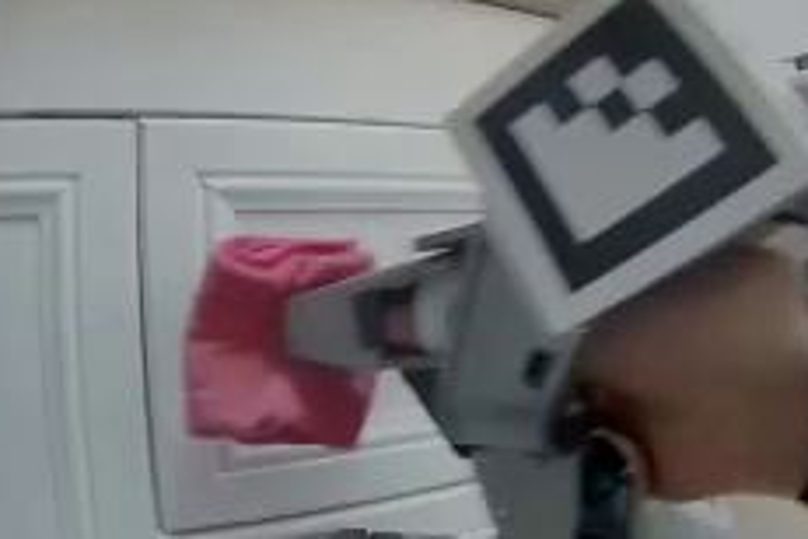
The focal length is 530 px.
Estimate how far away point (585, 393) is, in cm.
14.2
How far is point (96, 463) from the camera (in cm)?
24.8
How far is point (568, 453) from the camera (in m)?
0.139
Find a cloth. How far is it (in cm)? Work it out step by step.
Position in the image: (267, 341)
Endpoints: (275, 441), (283, 238)
Size in the image = sqrt((283 - 275)**2 + (441 - 238)**2) = 203 px
Physical size ~ 8.5 cm
Distance from the camera = focal length * physical size / size in the image = 530 * 8.5 / 203 = 22.2 cm
